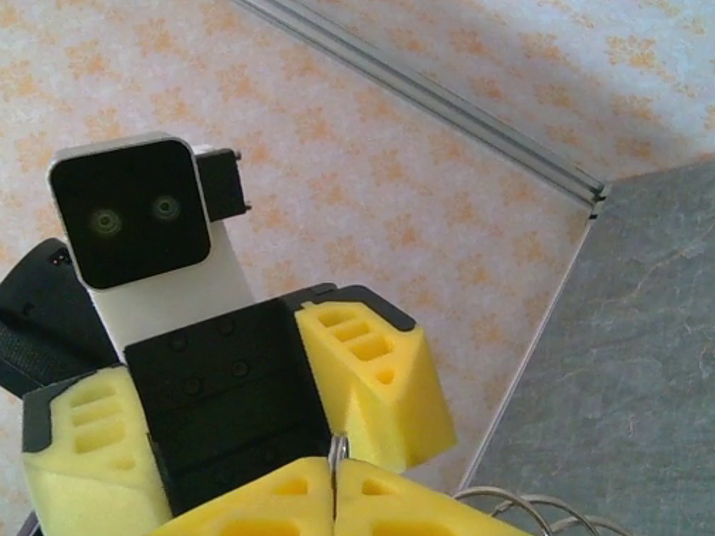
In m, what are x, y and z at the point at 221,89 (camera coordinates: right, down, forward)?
(-0.190, -0.248, 0.768)

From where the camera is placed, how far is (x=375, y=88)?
0.805m

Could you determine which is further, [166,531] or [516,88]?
[516,88]

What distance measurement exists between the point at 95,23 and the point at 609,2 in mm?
632

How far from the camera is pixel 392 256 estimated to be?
815mm

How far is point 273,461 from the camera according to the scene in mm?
169

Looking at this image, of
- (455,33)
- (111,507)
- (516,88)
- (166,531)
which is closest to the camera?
(166,531)

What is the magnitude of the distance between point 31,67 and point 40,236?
22.7 centimetres

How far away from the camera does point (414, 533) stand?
0.071 m

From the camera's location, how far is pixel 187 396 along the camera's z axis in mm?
163

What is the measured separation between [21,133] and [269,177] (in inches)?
13.13

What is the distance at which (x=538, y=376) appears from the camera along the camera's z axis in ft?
2.331

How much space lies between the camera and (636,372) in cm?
55.6

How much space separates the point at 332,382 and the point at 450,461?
0.750m

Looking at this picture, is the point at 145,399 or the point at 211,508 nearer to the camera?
the point at 211,508

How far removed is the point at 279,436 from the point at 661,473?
42.8 centimetres

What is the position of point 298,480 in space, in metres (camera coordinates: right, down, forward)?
(-0.009, 0.031, 0.081)

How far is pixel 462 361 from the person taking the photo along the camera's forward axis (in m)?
0.837

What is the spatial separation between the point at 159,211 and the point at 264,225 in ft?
2.034

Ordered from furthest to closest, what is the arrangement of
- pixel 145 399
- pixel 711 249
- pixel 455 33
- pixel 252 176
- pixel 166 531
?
pixel 252 176, pixel 455 33, pixel 711 249, pixel 145 399, pixel 166 531

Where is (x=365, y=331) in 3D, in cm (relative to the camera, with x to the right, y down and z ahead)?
(0.2, 1.8, 15.8)

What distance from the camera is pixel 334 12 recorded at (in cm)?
73.7
